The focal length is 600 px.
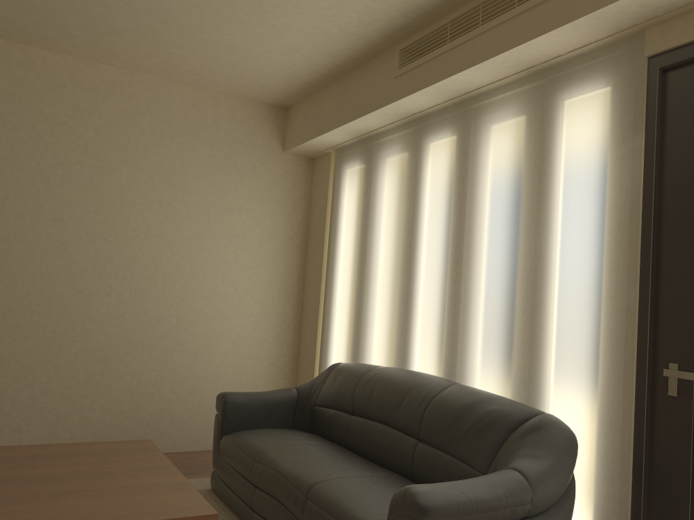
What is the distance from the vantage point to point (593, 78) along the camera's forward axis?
9.42 ft

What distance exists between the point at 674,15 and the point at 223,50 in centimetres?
285

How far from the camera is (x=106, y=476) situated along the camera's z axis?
8.40 ft

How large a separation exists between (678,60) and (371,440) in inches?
94.4

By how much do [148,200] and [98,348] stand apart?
1.21 m

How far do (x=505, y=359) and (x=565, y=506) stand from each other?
34.3 inches

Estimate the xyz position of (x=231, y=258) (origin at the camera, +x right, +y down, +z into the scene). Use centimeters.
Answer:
(-98, -1, 512)

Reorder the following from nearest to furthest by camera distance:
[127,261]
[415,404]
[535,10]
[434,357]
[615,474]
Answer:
1. [615,474]
2. [535,10]
3. [415,404]
4. [434,357]
5. [127,261]

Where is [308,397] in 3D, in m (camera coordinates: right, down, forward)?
(-0.26, 0.95, 4.15)

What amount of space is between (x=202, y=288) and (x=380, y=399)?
7.13 feet

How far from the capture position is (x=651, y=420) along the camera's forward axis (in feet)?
8.15

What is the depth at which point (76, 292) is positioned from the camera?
451 cm

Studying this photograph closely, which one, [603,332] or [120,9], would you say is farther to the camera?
[120,9]

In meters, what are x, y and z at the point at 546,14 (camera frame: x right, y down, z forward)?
(0.93, -1.14, 2.79)

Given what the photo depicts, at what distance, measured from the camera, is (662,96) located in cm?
258

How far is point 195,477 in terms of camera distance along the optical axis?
4210 mm

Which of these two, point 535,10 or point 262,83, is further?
point 262,83

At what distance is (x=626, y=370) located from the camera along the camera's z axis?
257 cm

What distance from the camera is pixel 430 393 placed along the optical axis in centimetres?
314

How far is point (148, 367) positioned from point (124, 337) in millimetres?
303

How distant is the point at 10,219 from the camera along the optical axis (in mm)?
4311

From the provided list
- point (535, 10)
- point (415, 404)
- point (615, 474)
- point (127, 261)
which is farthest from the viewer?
point (127, 261)

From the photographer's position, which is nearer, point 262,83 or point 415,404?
point 415,404
